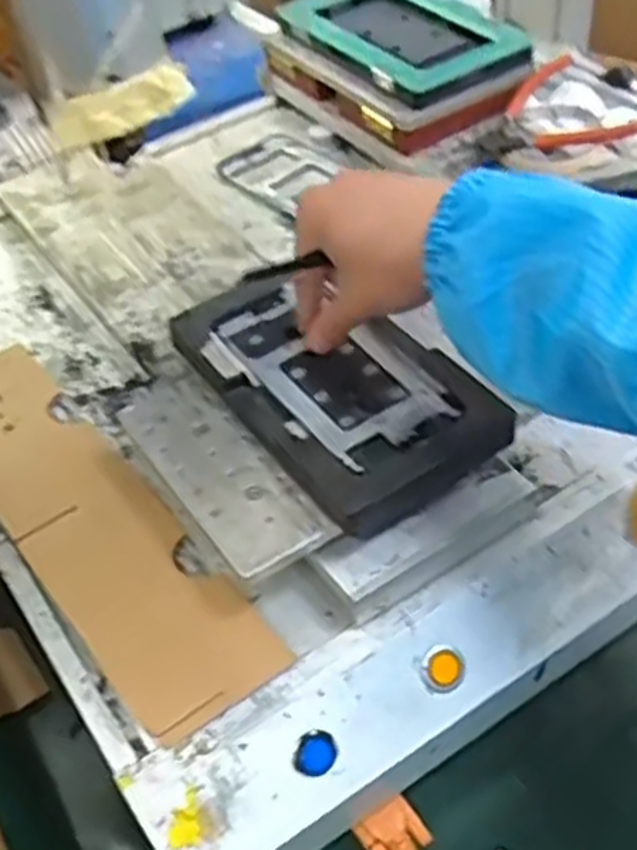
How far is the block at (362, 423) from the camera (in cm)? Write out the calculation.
Endpoints: (240, 282), (439, 498)
Physical span ≈ 16.5 cm
Span in pixels = √((439 − 240)² + (498 − 282)²) = 294 px
Focal length ≈ 920 px
Depth = focal length × physical span / span in pixels = 920 × 16.5 / 294 = 51.6 cm
